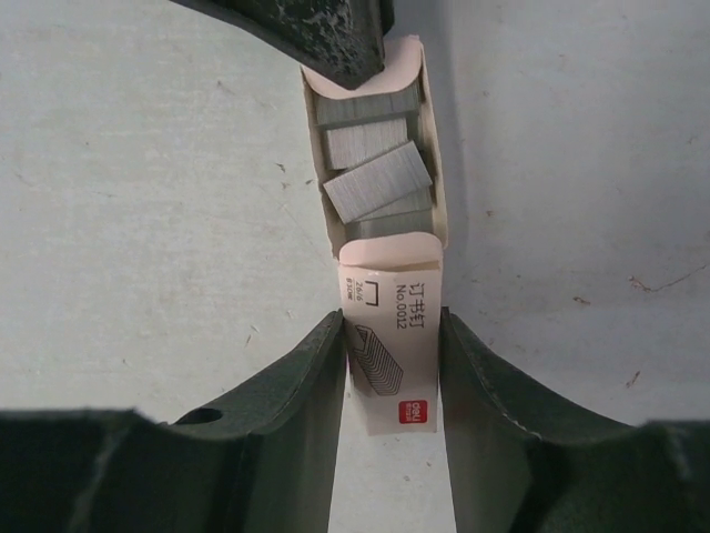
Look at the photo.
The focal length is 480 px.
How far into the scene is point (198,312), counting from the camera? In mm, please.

160 mm

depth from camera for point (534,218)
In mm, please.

138 mm

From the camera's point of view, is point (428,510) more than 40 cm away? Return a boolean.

false

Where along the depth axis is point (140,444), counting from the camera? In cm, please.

3.6 cm

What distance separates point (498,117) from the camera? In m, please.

0.128 m

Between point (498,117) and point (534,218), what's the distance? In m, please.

0.031 m

